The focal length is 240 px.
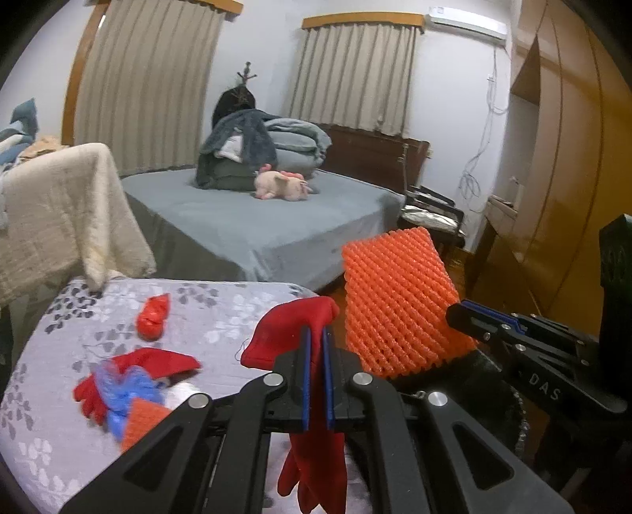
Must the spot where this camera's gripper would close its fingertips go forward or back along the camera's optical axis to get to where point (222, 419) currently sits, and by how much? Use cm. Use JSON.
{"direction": "back", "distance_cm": 7.0}

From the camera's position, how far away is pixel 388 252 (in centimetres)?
22.4

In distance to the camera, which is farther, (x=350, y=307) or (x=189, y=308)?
(x=189, y=308)

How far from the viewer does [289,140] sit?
1342 millimetres

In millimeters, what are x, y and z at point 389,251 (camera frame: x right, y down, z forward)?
(72, -18, 225)

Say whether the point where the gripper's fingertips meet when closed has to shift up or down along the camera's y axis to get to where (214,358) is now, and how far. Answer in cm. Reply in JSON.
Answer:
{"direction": "down", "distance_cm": 9.6}

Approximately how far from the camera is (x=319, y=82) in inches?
86.35

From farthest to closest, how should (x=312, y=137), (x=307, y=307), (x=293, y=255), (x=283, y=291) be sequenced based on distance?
(x=312, y=137)
(x=293, y=255)
(x=283, y=291)
(x=307, y=307)

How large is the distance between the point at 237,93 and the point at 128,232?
2641mm

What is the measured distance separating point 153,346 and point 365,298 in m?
0.326

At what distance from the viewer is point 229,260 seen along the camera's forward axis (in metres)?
0.689

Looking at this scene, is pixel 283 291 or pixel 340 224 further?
pixel 340 224

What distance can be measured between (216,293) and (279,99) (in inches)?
123.83

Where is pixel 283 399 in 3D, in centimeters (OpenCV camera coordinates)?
(-1.1, 4.3, 7.3)

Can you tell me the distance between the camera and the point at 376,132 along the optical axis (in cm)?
215.9

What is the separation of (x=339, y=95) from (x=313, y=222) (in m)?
2.063

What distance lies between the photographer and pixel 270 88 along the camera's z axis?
2570 millimetres

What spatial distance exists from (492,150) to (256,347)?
8.498ft

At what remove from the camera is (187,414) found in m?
0.056

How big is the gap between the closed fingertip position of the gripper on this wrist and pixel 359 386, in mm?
60

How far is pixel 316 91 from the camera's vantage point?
2264 mm

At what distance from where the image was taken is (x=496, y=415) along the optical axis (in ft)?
0.948

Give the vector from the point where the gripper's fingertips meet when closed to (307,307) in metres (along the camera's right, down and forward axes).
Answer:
(-0.004, -0.012, 0.014)

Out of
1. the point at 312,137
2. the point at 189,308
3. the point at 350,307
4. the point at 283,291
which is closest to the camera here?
the point at 350,307

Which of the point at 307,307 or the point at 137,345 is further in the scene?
the point at 137,345

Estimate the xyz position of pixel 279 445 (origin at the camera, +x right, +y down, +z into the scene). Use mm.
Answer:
(-41, 203, 224)

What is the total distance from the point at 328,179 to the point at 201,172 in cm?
111.8
